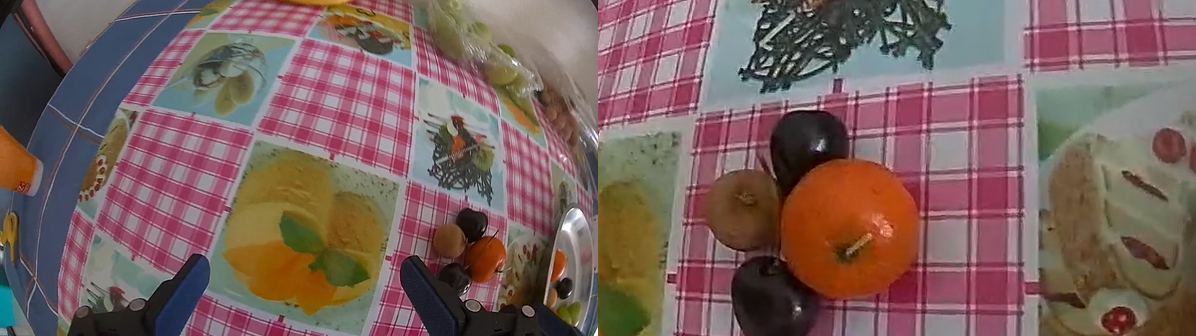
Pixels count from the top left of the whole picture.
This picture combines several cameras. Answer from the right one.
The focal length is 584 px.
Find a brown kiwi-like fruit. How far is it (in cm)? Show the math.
Position in the image: (742, 207)
Edge pixels: (739, 169), (743, 253)
Size in pixels = sqrt((743 - 739)^2 + (253 - 169)^2) = 84 px
Actual size: about 2.5 cm
Distance = focal length * actual size / size in pixels = 584 * 2.5 / 84 = 17.4 cm
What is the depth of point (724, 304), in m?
0.182
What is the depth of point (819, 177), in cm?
14.7
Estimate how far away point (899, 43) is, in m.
0.184
